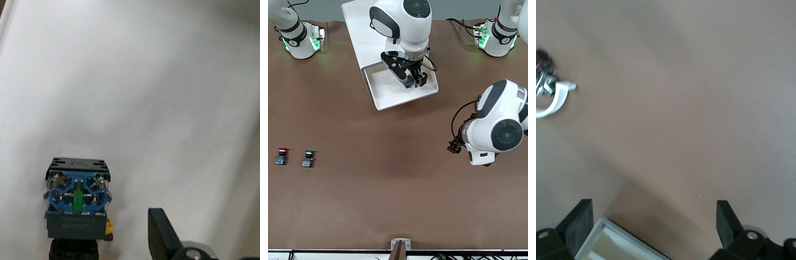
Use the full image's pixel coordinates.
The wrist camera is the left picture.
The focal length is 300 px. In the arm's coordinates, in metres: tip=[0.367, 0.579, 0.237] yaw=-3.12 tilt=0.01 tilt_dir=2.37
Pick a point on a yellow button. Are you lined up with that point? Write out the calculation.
Yellow button: at (77, 208)
Spot straight below the gripper: (71, 179)
Gap right in the picture ~ 0.005 m
Gap up in the picture ~ -0.019 m
Picture right, in the arm's axes = (cos(yaw), sin(yaw)) = (cos(-3.12), sin(-3.12)) = (-1.000, -0.022)
Picture up, in the arm's axes = (-sin(yaw), cos(yaw)) = (0.022, -1.000)
Move = gap right * picture right + gap up * picture up = 0.005 * (-1.000, -0.022) + (-0.019) * (0.022, -1.000) = (-0.005, 0.019) m
Target = tip + move = (0.367, 0.579) + (-0.005, 0.019) = (0.362, 0.598) m
Length of the move = sqrt((-0.005)**2 + 0.019**2) = 0.01965 m
Lined up (within 0.02 m)? 0.01965 < 0.02, so yes
